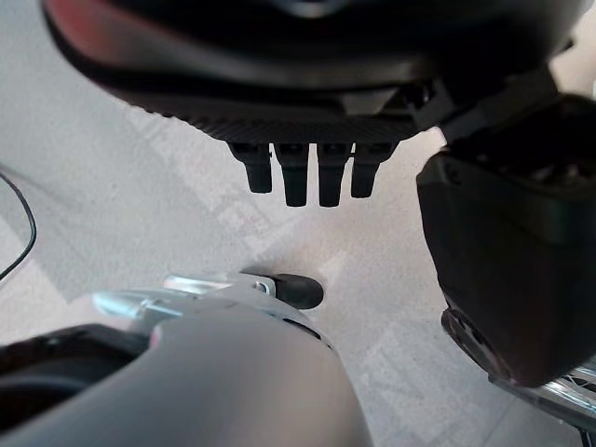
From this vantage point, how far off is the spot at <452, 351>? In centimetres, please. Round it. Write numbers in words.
fifty-eight centimetres
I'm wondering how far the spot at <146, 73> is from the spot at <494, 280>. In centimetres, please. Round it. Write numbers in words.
nine centimetres
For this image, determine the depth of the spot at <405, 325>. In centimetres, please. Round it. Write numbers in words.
fifty-eight centimetres
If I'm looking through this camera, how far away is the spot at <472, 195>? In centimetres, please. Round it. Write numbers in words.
six centimetres
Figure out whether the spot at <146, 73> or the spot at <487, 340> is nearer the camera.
the spot at <146, 73>
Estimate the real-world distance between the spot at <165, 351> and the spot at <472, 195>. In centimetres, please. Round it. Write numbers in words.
nine centimetres
